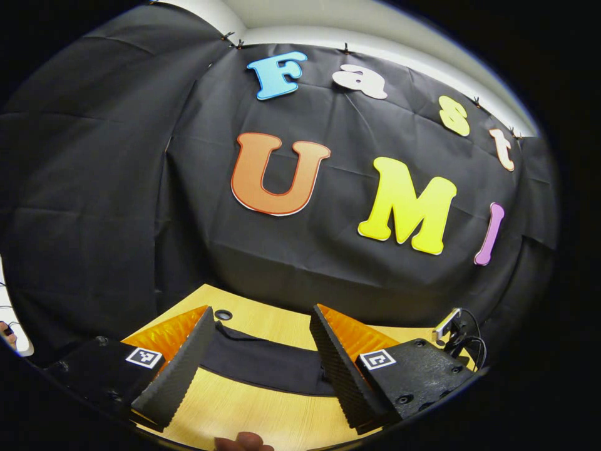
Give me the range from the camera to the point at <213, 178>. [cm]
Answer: 62.3 cm
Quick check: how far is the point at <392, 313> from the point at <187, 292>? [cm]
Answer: 81.1 cm
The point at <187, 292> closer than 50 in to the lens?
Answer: yes
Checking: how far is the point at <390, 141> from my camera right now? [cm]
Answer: 58.9 cm
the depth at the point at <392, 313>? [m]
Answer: 0.619 m
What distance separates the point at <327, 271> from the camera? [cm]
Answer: 60.2 cm
